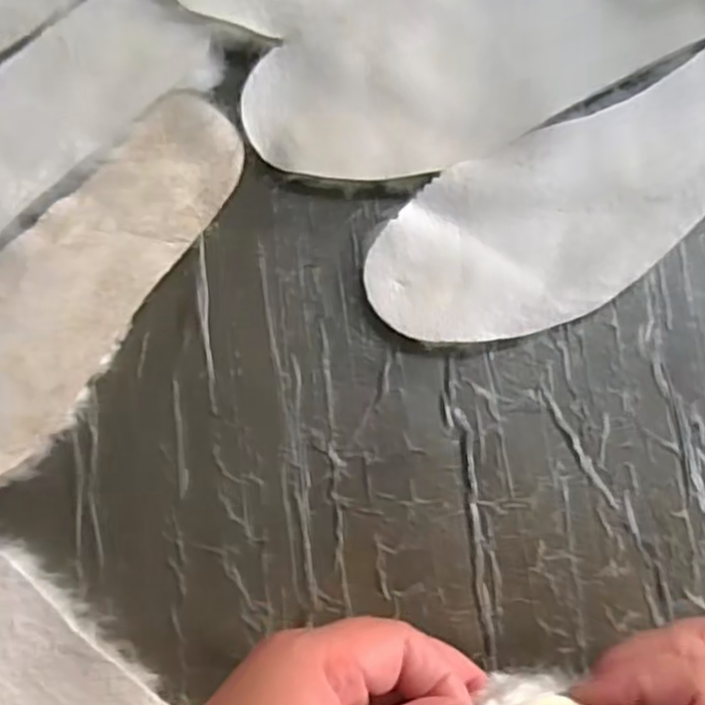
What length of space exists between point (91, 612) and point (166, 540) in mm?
46

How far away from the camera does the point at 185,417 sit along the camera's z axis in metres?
0.35

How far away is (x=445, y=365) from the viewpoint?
35.5 cm

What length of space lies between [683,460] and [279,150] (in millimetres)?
241

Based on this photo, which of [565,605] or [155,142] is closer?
[565,605]

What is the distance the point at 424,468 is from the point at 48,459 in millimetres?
178

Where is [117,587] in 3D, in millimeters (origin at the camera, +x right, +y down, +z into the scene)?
(-109, 110, 336)

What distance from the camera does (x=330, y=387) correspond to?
1.162ft

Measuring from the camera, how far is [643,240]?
0.35 metres

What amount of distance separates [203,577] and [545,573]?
15.7cm

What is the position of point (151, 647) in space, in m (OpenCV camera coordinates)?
(-0.091, 0.135, 0.327)

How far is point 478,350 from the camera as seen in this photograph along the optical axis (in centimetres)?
35.7

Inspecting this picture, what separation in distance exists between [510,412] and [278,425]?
0.362 feet

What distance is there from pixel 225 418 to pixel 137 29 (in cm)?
19.5

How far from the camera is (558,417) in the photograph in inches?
13.82

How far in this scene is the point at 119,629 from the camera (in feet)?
1.08

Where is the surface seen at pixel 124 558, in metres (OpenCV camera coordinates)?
(-0.107, 0.097, 0.339)

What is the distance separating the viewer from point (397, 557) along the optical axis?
13.34 inches

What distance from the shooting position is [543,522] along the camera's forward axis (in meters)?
0.34
